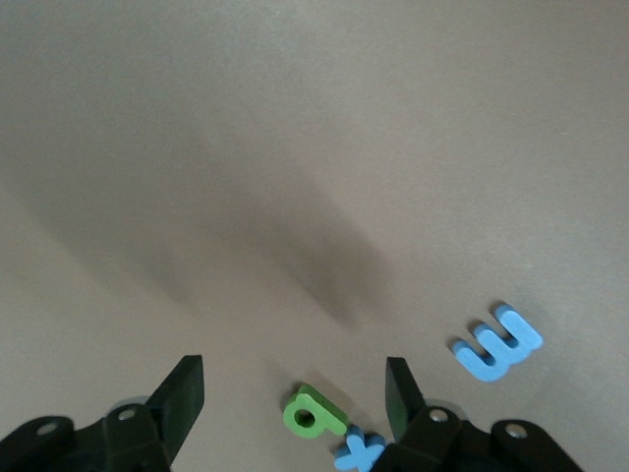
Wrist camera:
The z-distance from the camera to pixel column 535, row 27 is 15.9 cm.
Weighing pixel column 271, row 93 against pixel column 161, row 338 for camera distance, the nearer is pixel column 271, row 93.
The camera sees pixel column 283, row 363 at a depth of 20.6 cm.
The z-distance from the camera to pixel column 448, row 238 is 18.2 cm.
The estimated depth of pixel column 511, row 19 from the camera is 16.0 cm.
